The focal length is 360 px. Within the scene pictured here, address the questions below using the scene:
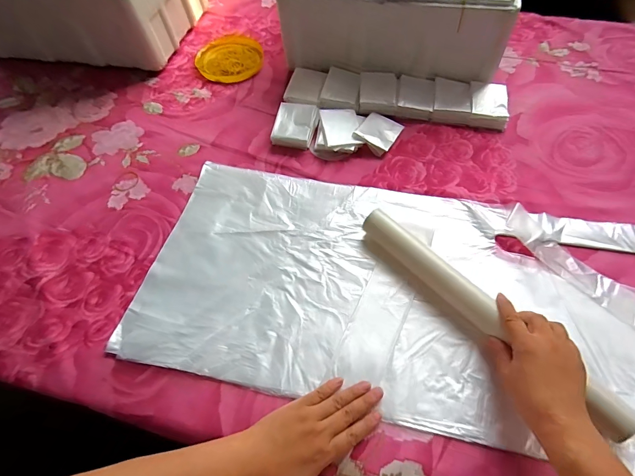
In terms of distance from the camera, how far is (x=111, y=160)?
0.623 metres

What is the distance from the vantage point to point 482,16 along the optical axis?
1.772 feet

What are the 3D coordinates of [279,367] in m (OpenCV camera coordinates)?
(-0.043, 0.152, 0.421)

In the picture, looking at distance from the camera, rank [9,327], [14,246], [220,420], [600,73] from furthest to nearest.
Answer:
[600,73]
[14,246]
[9,327]
[220,420]

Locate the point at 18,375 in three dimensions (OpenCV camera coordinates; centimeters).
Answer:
(-35.5, 16.5, 45.4)

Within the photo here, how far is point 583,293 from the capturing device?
42.8 centimetres

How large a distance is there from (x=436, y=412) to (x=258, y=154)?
46.2cm

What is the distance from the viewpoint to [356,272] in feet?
1.569

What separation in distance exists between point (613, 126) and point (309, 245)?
21.50 inches

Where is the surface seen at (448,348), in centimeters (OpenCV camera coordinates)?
(15.7, 13.3, 41.7)

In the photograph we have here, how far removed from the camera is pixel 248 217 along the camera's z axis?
536 millimetres

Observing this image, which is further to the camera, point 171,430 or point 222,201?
point 222,201

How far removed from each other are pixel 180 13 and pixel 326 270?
629 mm

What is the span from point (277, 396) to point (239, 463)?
0.281ft

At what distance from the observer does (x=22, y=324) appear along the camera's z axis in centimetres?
49.0

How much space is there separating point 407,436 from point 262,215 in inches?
13.53

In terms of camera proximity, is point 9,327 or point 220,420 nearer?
point 220,420

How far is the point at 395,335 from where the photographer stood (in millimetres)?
430

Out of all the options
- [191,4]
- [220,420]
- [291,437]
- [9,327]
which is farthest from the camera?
[191,4]

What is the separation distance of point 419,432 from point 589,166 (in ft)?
1.565

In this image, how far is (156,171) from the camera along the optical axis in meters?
0.605

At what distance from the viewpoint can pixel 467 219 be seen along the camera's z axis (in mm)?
499
